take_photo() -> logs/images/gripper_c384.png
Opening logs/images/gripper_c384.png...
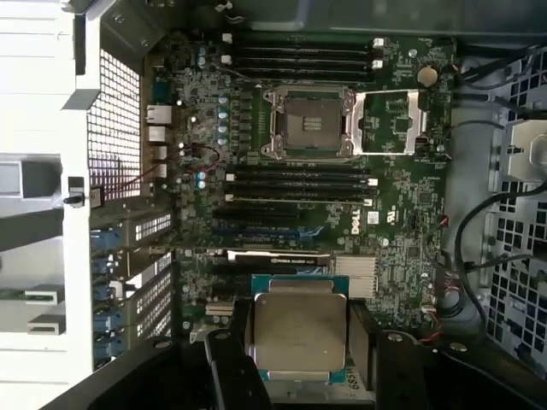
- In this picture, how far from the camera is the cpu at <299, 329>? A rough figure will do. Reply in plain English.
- Maybe 0.16 meters.
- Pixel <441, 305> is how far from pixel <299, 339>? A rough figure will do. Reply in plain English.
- The distance is about 0.27 meters.
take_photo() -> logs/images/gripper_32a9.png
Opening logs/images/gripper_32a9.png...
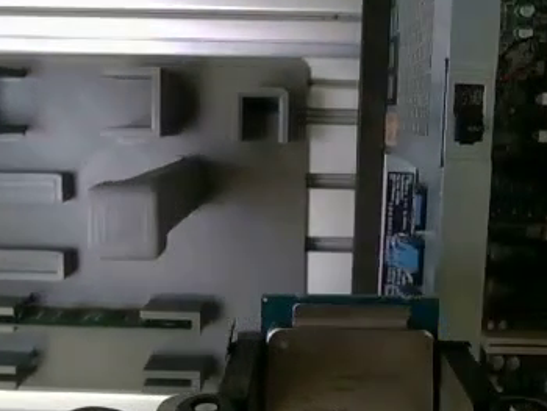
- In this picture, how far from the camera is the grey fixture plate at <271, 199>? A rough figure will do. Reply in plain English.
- About 0.38 meters.
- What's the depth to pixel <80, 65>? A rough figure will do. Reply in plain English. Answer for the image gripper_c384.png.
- Pixel <80, 65> sits about 0.21 meters away.
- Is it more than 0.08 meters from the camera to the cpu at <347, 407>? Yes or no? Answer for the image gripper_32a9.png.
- yes
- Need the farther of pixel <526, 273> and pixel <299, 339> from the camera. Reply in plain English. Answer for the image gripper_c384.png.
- Pixel <526, 273>, it's more distant.
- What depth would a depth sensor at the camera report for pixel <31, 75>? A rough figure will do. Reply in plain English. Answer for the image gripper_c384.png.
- I'd say 0.37 meters.
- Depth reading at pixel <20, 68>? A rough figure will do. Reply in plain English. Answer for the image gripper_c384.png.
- 0.37 meters from the camera.
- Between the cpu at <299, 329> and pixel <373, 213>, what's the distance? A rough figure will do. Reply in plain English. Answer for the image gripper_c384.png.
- roughly 0.23 meters
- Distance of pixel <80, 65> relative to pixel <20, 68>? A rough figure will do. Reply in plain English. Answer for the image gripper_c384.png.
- It's about 0.23 meters.
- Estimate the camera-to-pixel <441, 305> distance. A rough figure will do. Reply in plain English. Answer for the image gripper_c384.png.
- The camera is 0.37 meters from pixel <441, 305>.
